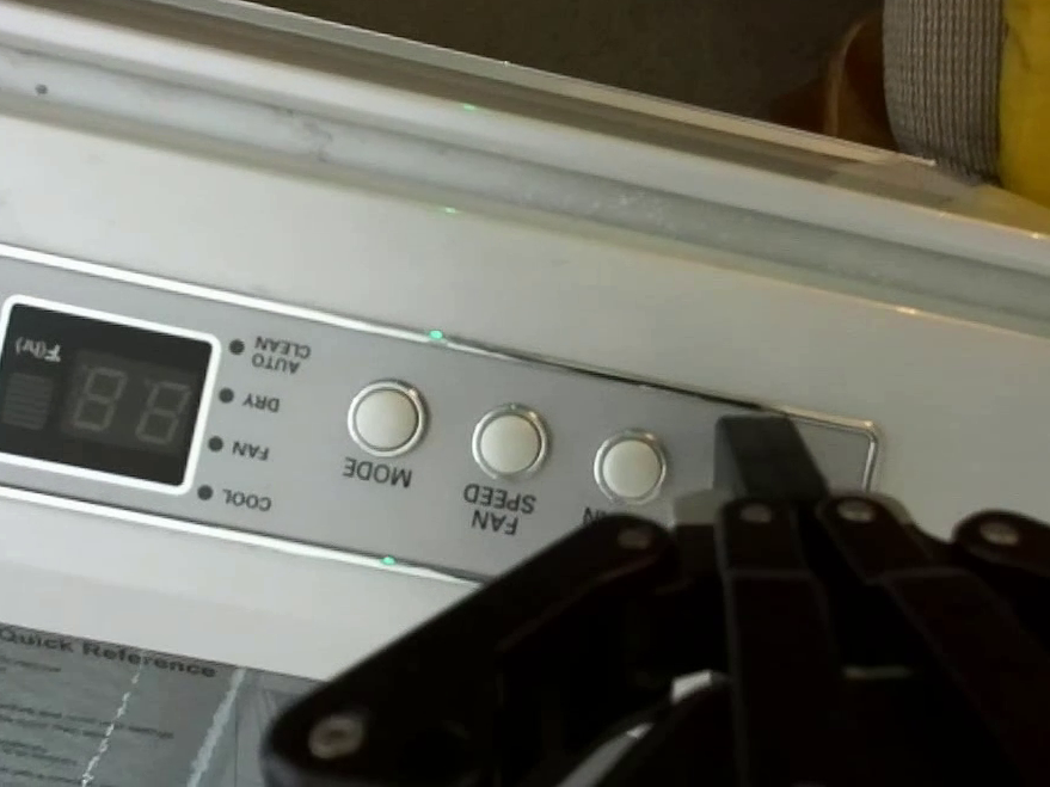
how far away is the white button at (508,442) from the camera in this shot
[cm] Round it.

approx. 18 cm

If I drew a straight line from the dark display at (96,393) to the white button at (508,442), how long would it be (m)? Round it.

approx. 0.08 m

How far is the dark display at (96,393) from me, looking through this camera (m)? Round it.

approx. 0.18 m

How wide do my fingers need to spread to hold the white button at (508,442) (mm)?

approx. 16 mm

